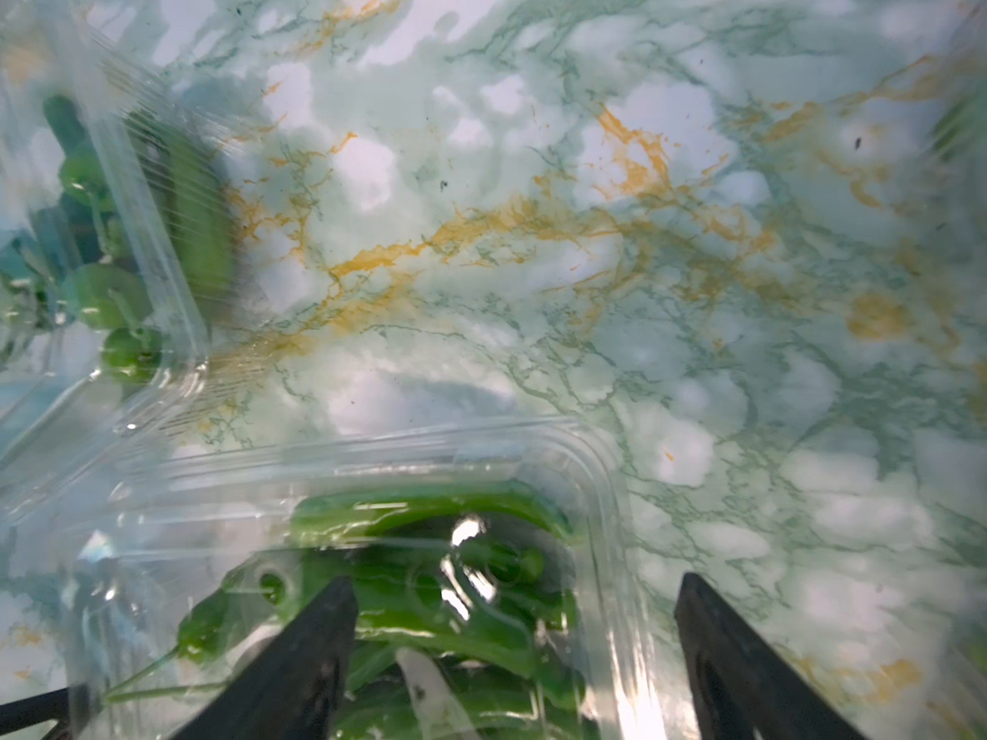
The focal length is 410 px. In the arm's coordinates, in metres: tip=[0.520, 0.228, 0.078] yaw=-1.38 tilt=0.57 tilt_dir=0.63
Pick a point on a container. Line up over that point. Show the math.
Container: pixel (467, 525)
Where the gripper would land: (542, 529)
Error right in the image ≈ -0.024 m
Error up in the image ≈ 0.002 m
Image right, in the arm's axes = (cos(yaw), sin(yaw)) = (cos(-1.38), sin(-1.38)) = (0.190, -0.982)
Image up, in the arm's axes = (-sin(yaw), cos(yaw)) = (0.982, 0.190)
Move = error right * image right + error up * image up = -0.024 * (0.190, -0.982) + 0.002 * (0.982, 0.190) = (-0.003, 0.024) m
Goal = tip + move = (0.520, 0.228) + (-0.003, 0.024) = (0.517, 0.252) m
Distance to move = sqrt((-0.003)^2 + 0.024^2) = 0.024 m
Lined up before moving (within 0.02 m)? 0.024 >= 0.02, so no
